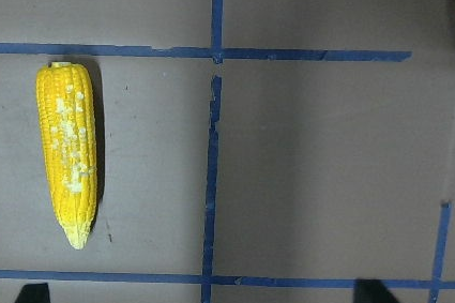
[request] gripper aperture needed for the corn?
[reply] 4.6 cm
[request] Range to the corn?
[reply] 43.6 cm
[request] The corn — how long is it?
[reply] 18.3 cm
